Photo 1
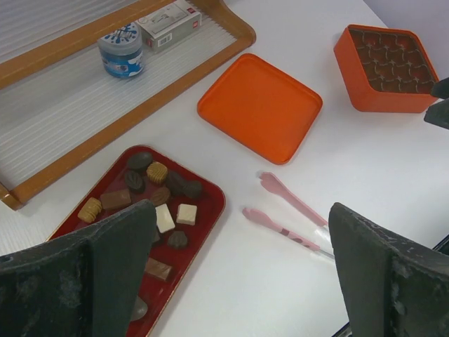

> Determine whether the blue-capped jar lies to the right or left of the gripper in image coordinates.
left
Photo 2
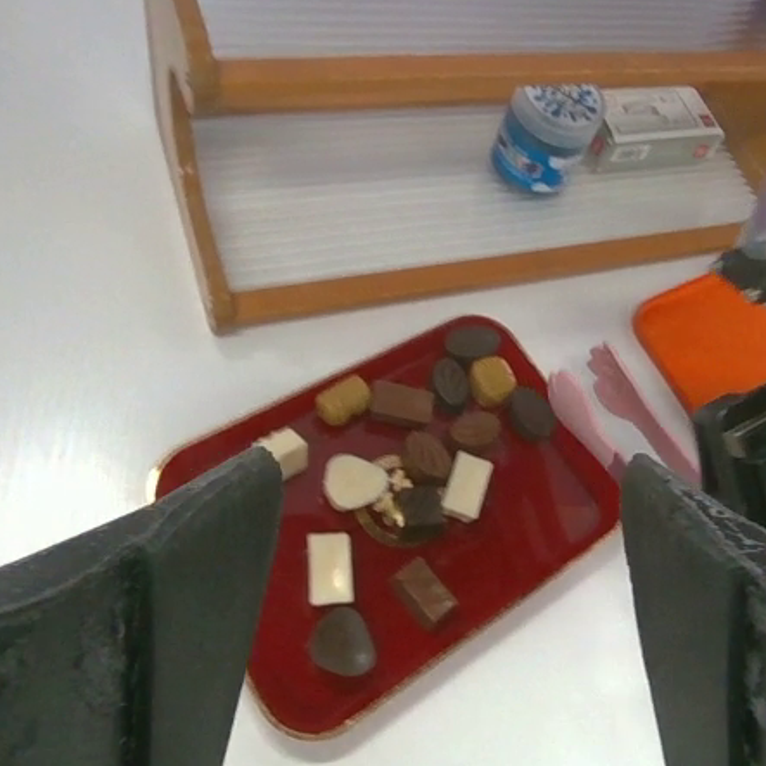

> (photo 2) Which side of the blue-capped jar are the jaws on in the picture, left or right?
left
